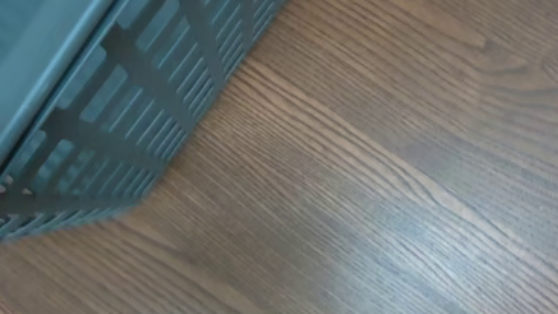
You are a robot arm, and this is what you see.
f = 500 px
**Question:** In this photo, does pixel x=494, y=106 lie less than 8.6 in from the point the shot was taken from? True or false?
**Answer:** False.

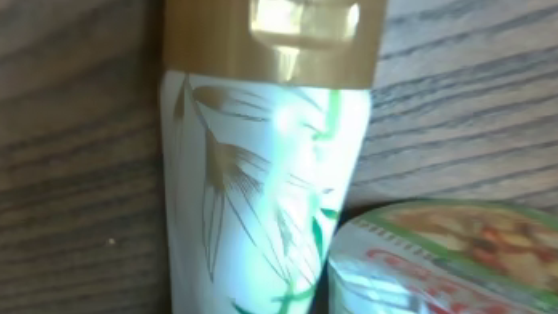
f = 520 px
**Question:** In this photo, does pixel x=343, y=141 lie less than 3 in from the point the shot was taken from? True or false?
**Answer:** False.

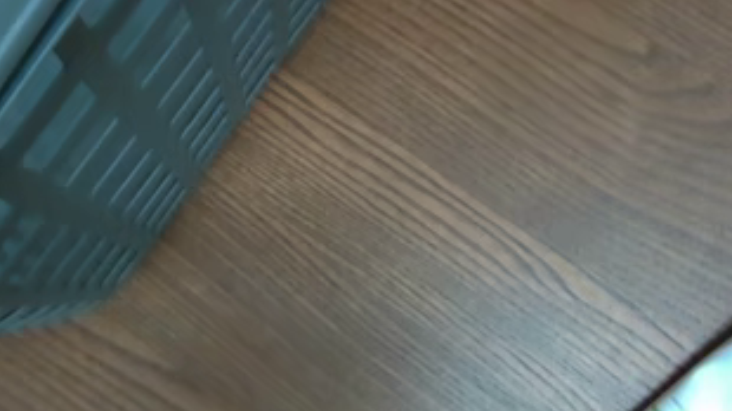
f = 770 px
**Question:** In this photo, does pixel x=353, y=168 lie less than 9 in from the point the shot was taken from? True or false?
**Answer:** False.

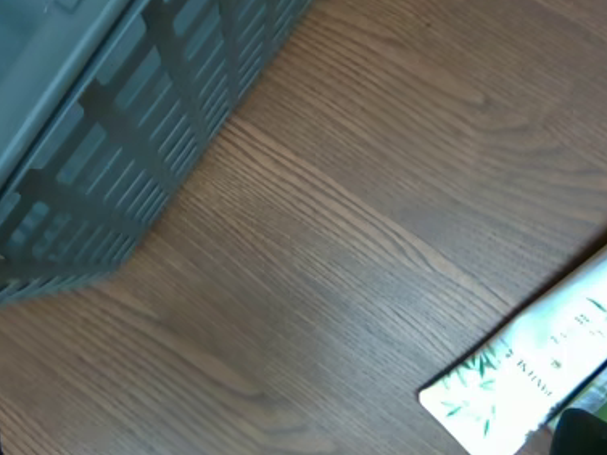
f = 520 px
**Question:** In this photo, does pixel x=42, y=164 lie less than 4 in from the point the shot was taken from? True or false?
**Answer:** False.

